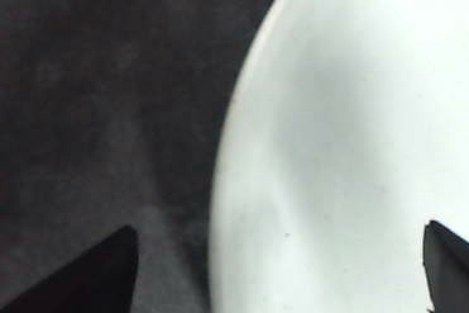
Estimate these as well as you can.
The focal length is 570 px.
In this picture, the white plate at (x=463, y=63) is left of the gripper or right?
Right
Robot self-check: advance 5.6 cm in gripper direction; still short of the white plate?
Yes
